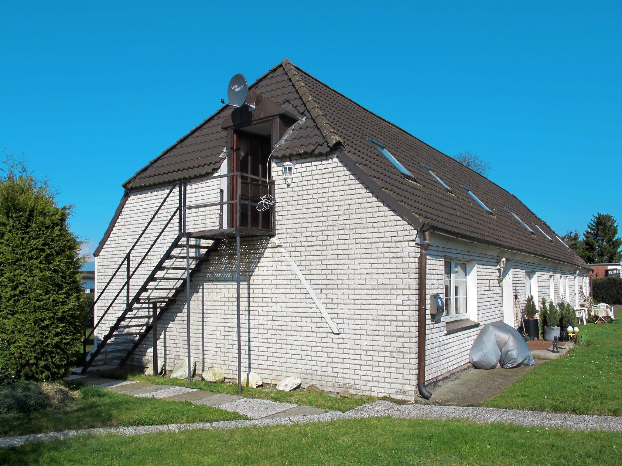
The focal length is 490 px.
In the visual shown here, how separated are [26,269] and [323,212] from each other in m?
5.19

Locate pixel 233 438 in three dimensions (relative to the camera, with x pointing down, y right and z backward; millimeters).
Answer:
(2508, -950, -6027)

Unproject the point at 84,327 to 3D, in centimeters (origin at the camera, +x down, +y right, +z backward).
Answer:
(176, -424, -925)

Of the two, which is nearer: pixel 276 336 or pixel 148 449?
pixel 148 449

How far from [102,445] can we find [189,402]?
2381 mm

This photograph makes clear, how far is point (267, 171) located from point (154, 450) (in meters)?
6.26

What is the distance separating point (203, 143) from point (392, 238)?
5938 millimetres

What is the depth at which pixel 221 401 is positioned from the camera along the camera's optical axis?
8.24 meters

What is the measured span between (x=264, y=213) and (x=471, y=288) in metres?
4.80

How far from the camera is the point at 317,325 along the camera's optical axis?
29.4ft

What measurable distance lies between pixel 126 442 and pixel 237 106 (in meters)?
6.57

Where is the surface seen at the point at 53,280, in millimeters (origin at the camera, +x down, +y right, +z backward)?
(818, -4462, -8562)

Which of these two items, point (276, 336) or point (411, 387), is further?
point (276, 336)

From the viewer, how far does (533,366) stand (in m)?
10.3

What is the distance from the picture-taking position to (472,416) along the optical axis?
6824mm

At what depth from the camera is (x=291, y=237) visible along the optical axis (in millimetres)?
9539

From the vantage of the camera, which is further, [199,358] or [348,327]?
[199,358]

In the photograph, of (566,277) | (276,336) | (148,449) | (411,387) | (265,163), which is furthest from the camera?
(566,277)

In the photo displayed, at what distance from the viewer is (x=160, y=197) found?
12.4 metres

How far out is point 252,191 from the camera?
35.1 ft

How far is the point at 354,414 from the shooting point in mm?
7176

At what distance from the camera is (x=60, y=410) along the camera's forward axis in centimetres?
755

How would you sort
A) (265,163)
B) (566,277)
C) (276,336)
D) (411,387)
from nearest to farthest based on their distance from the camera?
(411,387) < (276,336) < (265,163) < (566,277)
